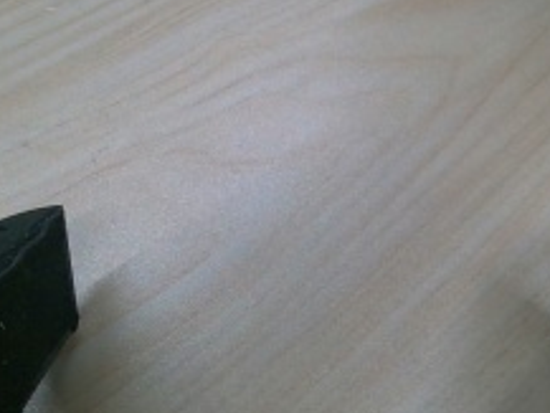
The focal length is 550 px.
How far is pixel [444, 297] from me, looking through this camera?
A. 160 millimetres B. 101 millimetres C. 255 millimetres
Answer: B.
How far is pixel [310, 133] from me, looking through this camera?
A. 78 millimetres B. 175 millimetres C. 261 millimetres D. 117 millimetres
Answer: D.
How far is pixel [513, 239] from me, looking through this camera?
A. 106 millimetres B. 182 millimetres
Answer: A.
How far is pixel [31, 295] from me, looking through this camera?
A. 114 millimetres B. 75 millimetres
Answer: B.
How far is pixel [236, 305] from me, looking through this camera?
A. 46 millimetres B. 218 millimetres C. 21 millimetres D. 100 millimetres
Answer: D.
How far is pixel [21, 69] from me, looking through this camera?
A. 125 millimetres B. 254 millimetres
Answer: A.
